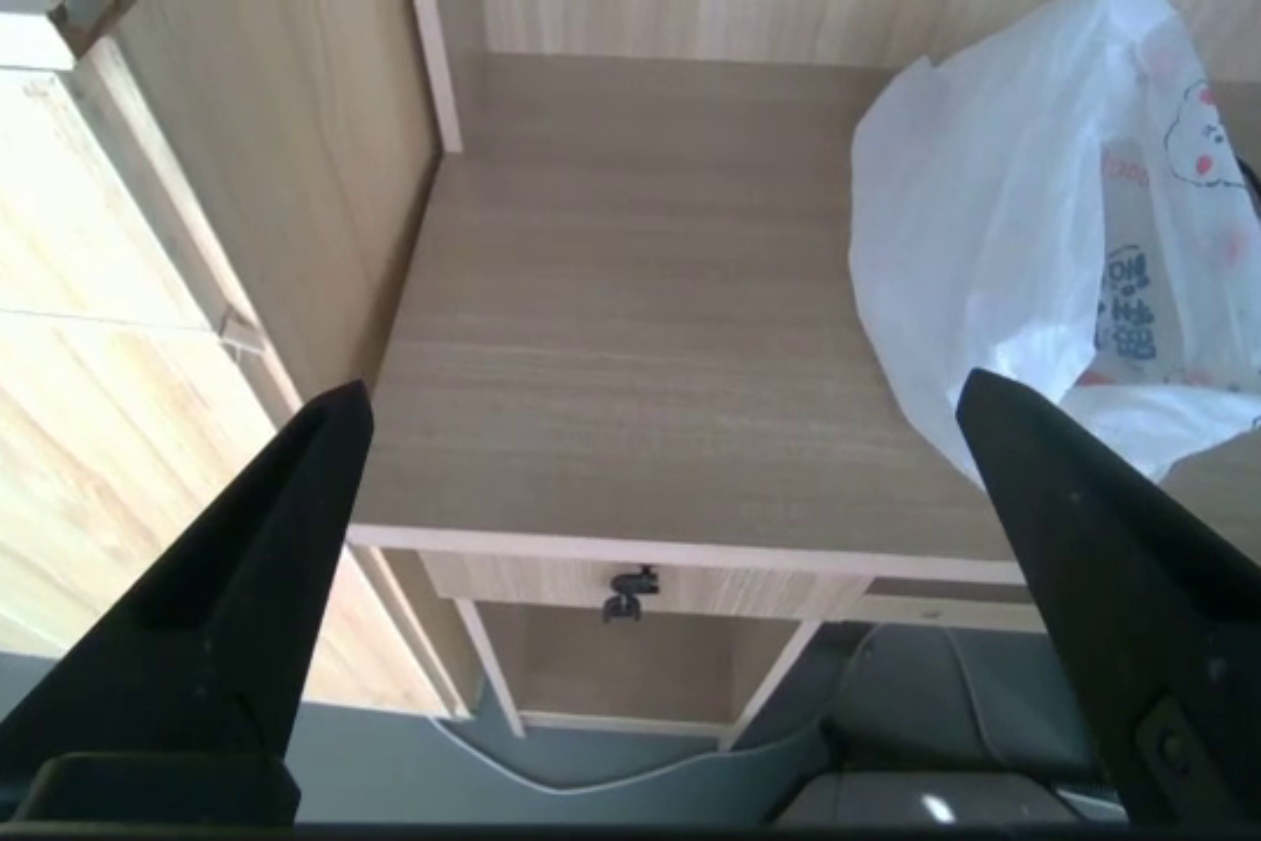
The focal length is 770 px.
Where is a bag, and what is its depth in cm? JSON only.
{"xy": [1059, 211], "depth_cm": 37.3}
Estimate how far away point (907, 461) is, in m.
0.456
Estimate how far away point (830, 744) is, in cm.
104.4
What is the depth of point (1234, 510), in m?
0.444
